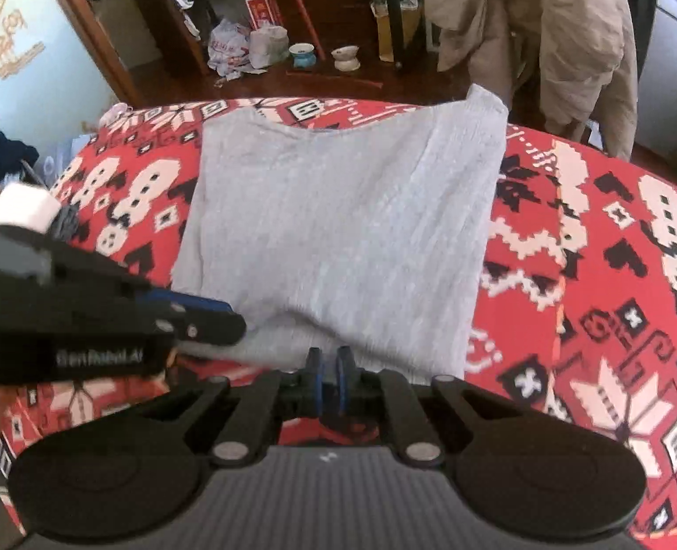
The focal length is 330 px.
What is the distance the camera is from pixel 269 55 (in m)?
1.397

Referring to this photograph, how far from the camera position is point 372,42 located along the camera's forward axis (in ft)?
4.019

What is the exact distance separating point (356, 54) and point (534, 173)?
138.6cm

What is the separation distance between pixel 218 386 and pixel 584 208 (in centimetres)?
25.8

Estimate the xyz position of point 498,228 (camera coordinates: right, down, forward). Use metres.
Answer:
(0.106, -0.031, 0.198)

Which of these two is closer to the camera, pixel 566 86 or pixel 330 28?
pixel 566 86

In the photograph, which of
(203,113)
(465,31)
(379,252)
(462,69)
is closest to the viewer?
(379,252)

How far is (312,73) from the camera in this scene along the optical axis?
1.318 metres

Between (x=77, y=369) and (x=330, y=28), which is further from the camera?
(x=330, y=28)

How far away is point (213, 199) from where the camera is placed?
0.217 meters

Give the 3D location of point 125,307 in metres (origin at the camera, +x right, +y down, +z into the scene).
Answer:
(-0.083, 0.013, 0.109)

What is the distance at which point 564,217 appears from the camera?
0.631 ft

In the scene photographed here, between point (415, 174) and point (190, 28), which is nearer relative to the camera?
point (415, 174)

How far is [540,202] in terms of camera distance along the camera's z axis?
202mm

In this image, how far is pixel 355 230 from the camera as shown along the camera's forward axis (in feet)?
0.607

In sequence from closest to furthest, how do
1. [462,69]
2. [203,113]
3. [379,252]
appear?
1. [379,252]
2. [203,113]
3. [462,69]

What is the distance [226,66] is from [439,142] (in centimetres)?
183.1

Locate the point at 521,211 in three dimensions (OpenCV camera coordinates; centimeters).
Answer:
(12.9, -4.4, 20.1)

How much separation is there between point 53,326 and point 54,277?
0.055m

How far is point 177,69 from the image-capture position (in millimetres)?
1824

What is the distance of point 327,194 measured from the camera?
21.0 cm

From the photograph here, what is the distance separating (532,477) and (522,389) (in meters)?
0.127

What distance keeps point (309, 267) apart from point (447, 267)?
0.076 meters
